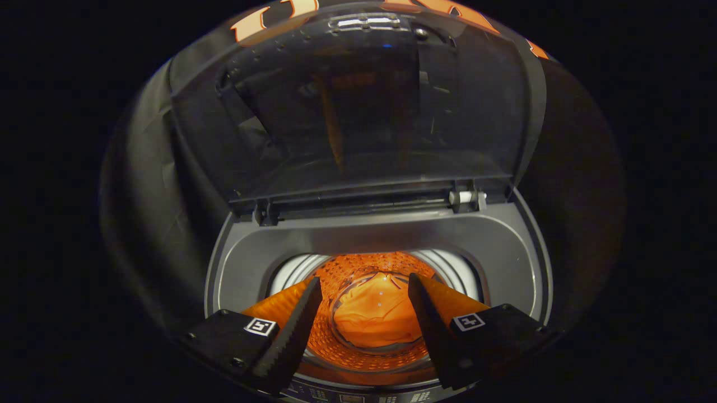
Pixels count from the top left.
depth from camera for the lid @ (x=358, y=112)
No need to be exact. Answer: 128 millimeters
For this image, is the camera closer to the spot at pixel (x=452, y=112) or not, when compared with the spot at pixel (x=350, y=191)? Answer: yes
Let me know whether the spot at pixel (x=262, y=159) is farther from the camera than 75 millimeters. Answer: yes
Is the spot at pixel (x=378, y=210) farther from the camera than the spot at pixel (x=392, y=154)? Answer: yes
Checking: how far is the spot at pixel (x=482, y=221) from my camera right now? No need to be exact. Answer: 156 millimeters
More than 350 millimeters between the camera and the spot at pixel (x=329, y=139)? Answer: no
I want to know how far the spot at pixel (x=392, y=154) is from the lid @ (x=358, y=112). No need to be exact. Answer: 52 millimeters
